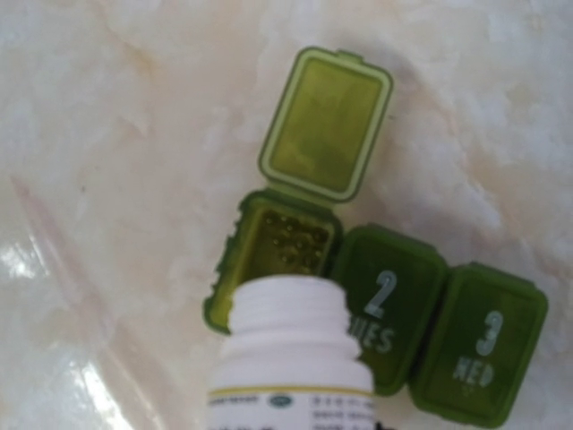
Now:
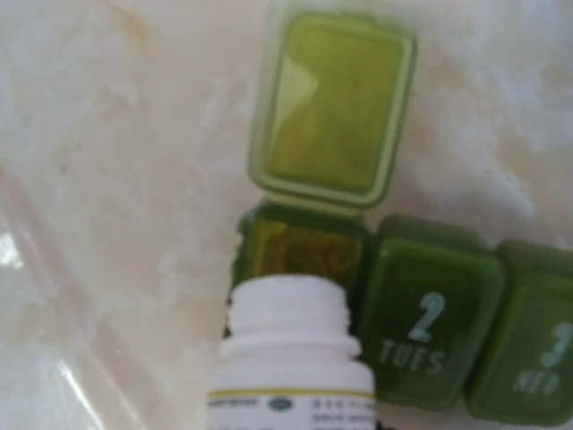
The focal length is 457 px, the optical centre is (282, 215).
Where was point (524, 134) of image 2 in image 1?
[490, 150]
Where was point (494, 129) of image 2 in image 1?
[463, 146]
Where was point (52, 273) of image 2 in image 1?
[75, 281]
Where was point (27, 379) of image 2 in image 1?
[53, 375]
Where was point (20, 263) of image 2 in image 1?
[46, 272]
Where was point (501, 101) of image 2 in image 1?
[470, 121]
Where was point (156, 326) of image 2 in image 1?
[167, 326]
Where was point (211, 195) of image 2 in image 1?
[214, 210]
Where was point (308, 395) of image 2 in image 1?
moved
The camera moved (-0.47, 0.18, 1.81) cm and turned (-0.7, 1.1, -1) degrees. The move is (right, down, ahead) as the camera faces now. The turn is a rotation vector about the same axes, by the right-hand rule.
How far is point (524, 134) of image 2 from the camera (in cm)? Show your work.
Same point in image 1: (490, 150)
Lens distortion: too large to triangulate
Depth by eye: about 12.1 cm
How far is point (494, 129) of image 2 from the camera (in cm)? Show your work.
Same point in image 1: (463, 146)
Lens distortion: too large to triangulate
Depth by eye: about 12.2 cm
